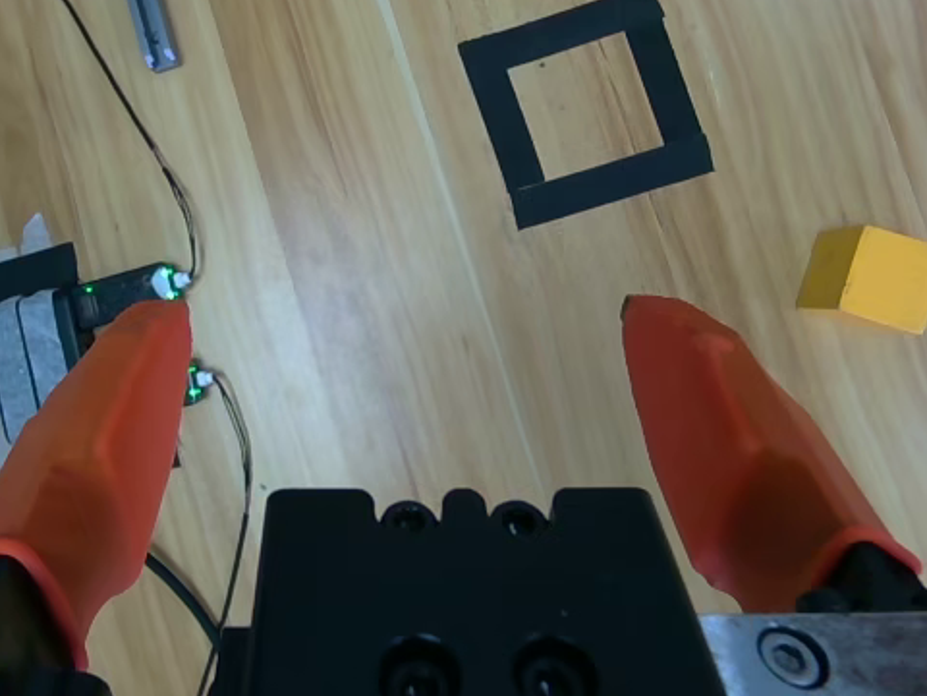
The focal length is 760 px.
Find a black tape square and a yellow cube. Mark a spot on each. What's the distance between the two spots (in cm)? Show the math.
Black tape square: pixel (586, 103), depth ≈ 38.6 cm
Yellow cube: pixel (871, 279), depth ≈ 33.3 cm
Gap in the image plane ≈ 14.4 cm
Depth gap = 38.6 - 33.3 = 5.3 cm
Distance = sqrt(gap in the image plane^2 + depth gap^2) = sqrt(14.4^2 + 5.3^2) = 15.3 cm
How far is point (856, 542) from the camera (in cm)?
8.8
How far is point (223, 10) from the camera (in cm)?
40.4
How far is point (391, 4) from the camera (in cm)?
39.6
